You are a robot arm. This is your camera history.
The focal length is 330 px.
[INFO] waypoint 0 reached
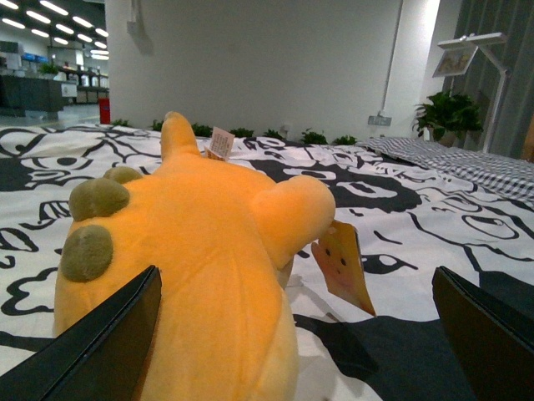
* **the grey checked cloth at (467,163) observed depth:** 97.5 centimetres.
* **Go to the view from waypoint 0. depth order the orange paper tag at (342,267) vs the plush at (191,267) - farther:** The orange paper tag.
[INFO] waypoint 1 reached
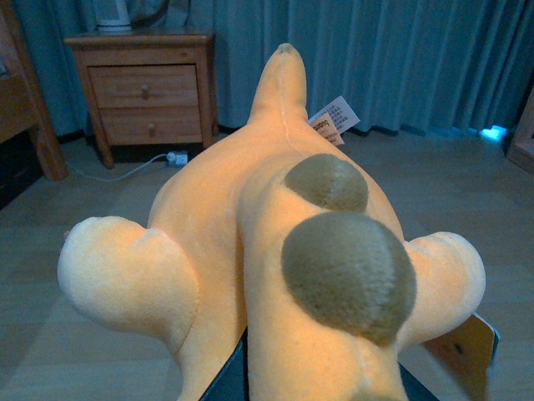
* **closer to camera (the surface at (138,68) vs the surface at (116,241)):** The surface at (116,241).
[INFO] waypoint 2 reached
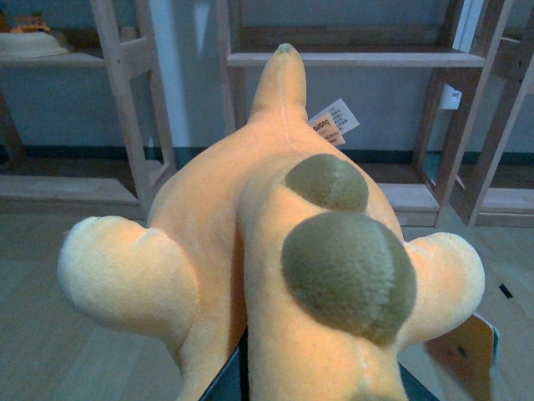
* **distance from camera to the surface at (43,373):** 65.0 centimetres.
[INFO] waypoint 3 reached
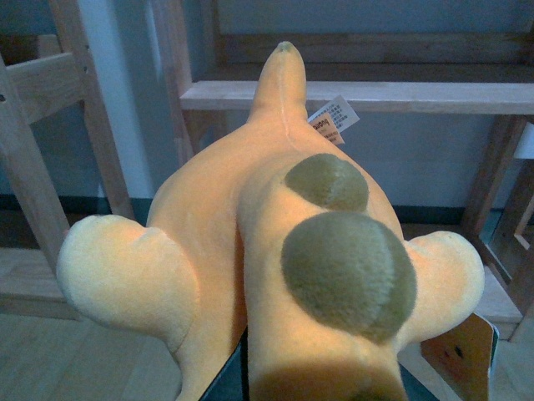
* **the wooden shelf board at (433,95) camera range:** 47.1 centimetres.
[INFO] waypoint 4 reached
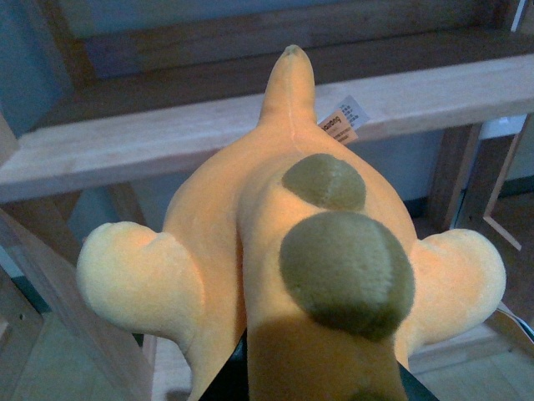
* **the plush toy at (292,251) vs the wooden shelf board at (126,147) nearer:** The plush toy.
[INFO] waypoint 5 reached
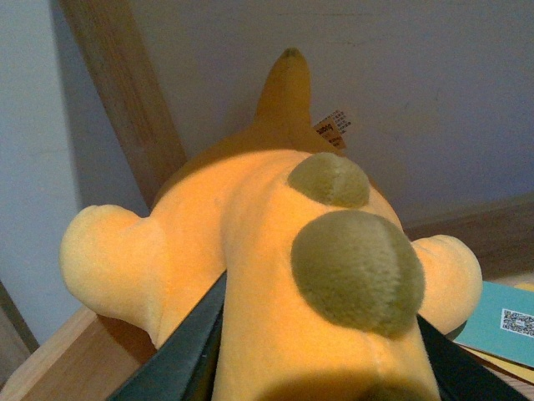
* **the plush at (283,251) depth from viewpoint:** 6.5 centimetres.
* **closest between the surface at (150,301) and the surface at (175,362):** The surface at (175,362).
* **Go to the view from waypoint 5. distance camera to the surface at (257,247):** 7.0 centimetres.
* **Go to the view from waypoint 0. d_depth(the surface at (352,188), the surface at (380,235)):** 24.8 centimetres.
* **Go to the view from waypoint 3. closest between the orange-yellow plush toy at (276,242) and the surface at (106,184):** The orange-yellow plush toy at (276,242).
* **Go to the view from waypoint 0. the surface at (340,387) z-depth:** 19.0 centimetres.
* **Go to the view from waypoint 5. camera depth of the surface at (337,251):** 5.8 centimetres.
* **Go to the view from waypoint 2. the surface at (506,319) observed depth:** 73.5 centimetres.
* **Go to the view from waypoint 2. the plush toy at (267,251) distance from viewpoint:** 6.7 centimetres.
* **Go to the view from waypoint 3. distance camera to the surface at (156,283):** 11.6 centimetres.
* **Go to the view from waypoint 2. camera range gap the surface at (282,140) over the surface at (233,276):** 3.7 centimetres.
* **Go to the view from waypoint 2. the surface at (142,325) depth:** 11.6 centimetres.
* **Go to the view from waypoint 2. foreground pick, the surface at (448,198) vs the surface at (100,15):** The surface at (100,15).
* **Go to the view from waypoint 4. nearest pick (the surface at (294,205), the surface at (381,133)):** The surface at (294,205).
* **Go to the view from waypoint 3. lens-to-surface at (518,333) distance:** 65.1 centimetres.
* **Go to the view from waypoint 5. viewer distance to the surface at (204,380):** 6.2 centimetres.
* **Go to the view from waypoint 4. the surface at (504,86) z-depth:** 30.7 centimetres.
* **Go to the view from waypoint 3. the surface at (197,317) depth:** 12.0 centimetres.
